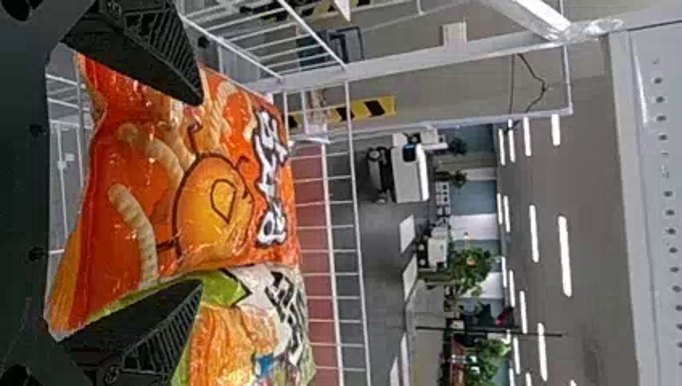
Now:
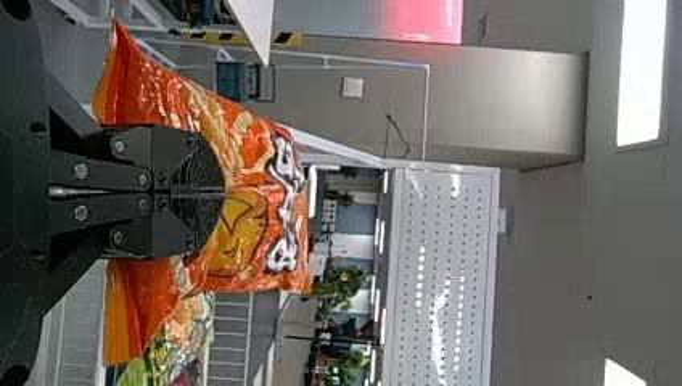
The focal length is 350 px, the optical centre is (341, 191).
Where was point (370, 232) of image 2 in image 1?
[492, 210]
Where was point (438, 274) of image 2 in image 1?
out of view
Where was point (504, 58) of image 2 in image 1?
out of view
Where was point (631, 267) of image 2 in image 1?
out of view
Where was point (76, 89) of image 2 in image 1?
hidden
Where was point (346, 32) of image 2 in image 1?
out of view
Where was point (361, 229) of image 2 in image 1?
[480, 208]
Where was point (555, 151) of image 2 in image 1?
out of view
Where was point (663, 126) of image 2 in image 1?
out of view
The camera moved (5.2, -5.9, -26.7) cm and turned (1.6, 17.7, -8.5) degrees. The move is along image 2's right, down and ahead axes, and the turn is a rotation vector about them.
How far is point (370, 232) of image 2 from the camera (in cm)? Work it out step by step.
Match in image 1: (492, 210)
Lens distortion: small
Corrected for the turn = (492, 210) rotated by (-1.6, -17.7, 8.5) degrees = (371, 231)
Shift in x = 371 - 370 = 1 px, too small to triangulate
Depth ≈ 1301.7 cm
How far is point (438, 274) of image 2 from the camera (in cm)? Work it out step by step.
Match in image 1: out of view, so can't triangulate
Depth ≈ 63.8 cm
